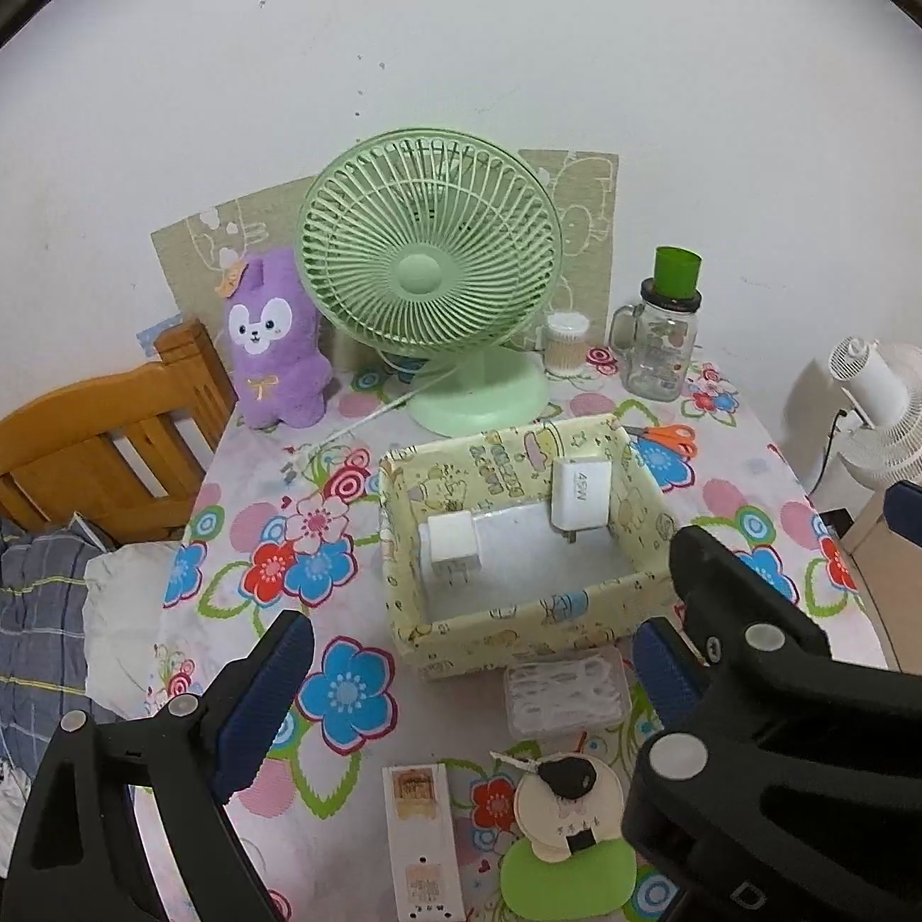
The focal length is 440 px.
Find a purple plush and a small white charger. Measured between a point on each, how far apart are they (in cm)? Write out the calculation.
Purple plush: pixel (271, 341), depth ≈ 44.4 cm
Small white charger: pixel (455, 545), depth ≈ 35.2 cm
Offset in the image plane ≈ 30.9 cm
Depth offset = 44.4 − 35.2 = 9.2 cm
Total distance = √(offset in the image plane² + depth offset²) = √(30.9² + 9.2²) = 32.2 cm
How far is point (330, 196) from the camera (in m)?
0.253
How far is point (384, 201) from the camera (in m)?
0.246
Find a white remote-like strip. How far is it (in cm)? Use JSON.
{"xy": [420, 837], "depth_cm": 21.8}
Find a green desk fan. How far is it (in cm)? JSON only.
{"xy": [430, 284], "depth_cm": 29.9}
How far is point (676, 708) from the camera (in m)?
0.073
